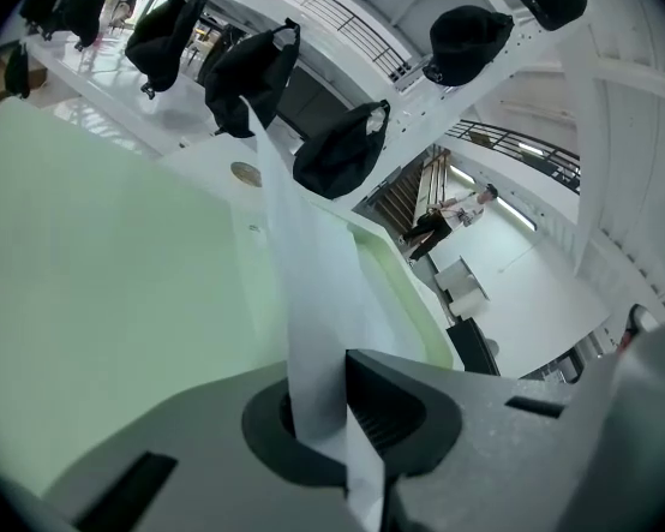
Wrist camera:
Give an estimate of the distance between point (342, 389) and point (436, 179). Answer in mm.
4920 mm

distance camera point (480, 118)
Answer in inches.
135.9 in

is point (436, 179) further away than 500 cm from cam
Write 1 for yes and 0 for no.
0

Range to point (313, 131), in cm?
82.5 cm

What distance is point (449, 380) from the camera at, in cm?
6.0 cm

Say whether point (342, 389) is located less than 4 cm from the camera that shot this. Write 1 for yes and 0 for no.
0

